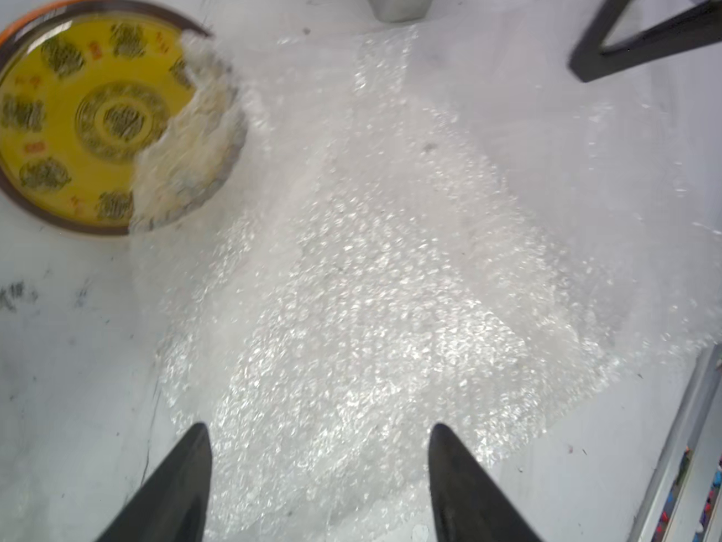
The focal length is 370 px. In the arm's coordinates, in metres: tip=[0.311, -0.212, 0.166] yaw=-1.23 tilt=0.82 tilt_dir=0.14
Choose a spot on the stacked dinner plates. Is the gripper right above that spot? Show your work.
Stacked dinner plates: at (71, 119)
Going straight down, the gripper lands at: (279, 399)
Gap right in the image: about -0.138 m
Gap up in the image: about 0.155 m
Image right, in the arm's axes = (cos(yaw), sin(yaw)) = (cos(-1.23), sin(-1.23)) = (0.334, -0.942)
Image up, in the arm's axes = (-sin(yaw), cos(yaw)) = (0.942, 0.334)
Move = gap right * image right + gap up * image up = -0.138 * (0.334, -0.942) + 0.155 * (0.942, 0.334) = (0.100, 0.182) m
Target = tip + move = (0.311, -0.212) + (0.100, 0.182) = (0.411, -0.030) m
Distance to move = sqrt(0.100^2 + 0.182^2) = 0.208 m
Lined up (within 0.02 m)? 0.208 >= 0.02, so no
